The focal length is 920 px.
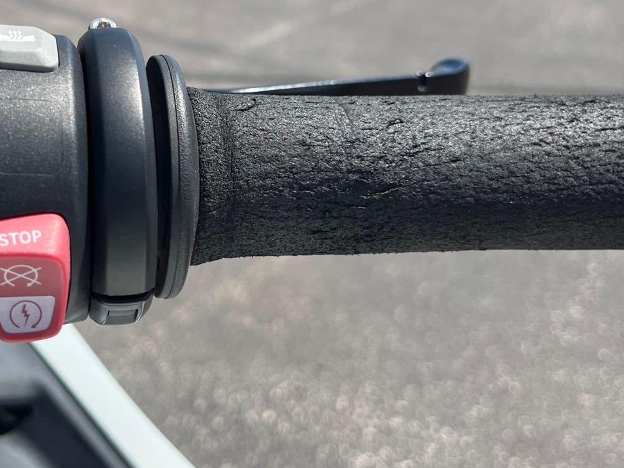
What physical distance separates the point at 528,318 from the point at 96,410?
2154 mm

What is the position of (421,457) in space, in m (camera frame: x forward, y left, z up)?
(2.59, -0.29, -0.60)

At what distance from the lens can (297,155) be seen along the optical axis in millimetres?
685

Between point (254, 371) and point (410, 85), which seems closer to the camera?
point (410, 85)

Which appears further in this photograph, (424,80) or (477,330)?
(477,330)

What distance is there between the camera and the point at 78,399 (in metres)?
1.32

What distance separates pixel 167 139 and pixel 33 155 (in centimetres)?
9

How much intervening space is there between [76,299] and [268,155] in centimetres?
18

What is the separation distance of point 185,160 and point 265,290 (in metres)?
2.69

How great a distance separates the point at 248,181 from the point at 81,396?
0.76 metres

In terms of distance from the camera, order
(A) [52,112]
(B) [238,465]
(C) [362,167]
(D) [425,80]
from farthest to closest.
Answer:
(B) [238,465] → (D) [425,80] → (C) [362,167] → (A) [52,112]

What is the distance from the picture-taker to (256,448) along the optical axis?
8.54 ft

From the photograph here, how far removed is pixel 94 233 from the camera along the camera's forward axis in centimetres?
61

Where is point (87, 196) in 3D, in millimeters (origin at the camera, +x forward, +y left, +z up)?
(594, 148, 24)

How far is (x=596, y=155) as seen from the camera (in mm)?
717

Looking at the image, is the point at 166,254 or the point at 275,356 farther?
the point at 275,356

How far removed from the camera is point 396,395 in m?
2.82

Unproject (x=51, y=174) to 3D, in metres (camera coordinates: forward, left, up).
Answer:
(0.58, 0.17, 0.04)

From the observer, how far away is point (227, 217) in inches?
26.9

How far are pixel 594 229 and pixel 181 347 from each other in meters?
2.38

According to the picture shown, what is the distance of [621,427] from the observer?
2726mm

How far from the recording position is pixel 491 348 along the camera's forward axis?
3.06 m

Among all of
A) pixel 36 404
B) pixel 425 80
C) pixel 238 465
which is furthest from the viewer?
pixel 238 465
